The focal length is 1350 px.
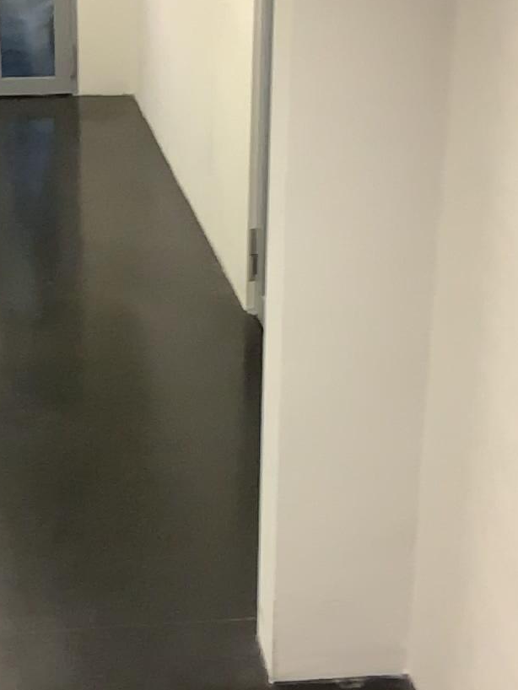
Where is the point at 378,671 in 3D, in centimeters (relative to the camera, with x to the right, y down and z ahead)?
(22, 61, 258)

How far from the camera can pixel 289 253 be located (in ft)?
7.36

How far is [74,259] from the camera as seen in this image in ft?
15.5

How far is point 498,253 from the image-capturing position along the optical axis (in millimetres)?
2028

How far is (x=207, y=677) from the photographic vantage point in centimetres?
256

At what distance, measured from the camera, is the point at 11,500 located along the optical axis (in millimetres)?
3149

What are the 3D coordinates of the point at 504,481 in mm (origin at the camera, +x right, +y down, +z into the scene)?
(362, 200, 2046)

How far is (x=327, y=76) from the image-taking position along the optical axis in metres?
2.13

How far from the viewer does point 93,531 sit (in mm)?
3033

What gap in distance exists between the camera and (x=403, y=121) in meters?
2.19

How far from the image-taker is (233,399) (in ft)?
12.1
